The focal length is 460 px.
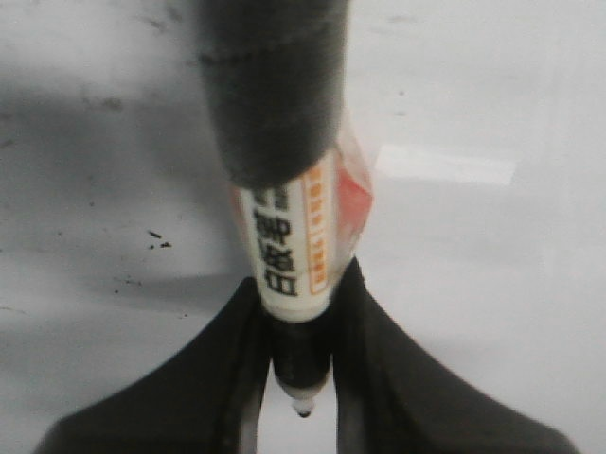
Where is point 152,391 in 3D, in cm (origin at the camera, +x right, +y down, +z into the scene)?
(-2.2, 2.7, 6.9)

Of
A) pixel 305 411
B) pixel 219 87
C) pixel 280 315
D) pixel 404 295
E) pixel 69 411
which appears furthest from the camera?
pixel 69 411

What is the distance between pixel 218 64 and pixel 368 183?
0.044 metres

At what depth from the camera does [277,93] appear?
2.63 inches

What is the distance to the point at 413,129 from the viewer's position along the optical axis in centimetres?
9.4

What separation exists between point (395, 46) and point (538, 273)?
0.256 ft

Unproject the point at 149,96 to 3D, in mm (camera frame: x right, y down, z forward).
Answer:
(-30, -21, 90)

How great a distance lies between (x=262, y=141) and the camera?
7.0cm

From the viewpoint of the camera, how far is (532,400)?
17.6cm

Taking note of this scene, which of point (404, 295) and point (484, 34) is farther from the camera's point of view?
point (404, 295)

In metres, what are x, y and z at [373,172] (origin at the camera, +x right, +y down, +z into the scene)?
(0.015, -0.007, 0.102)

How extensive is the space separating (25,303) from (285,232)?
0.329 ft

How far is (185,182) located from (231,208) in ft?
0.041

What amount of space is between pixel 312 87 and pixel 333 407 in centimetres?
14.9

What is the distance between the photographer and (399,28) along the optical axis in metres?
0.080

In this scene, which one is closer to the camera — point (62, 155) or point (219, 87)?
point (219, 87)

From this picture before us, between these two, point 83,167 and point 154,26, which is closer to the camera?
point 154,26

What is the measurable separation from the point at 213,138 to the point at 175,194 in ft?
0.063

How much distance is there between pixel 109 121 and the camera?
9.4 centimetres

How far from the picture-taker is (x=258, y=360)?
0.317 ft

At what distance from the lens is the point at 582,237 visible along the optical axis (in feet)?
0.378

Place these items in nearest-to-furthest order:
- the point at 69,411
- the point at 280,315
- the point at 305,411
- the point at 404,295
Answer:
the point at 280,315
the point at 404,295
the point at 305,411
the point at 69,411

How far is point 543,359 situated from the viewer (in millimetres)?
156
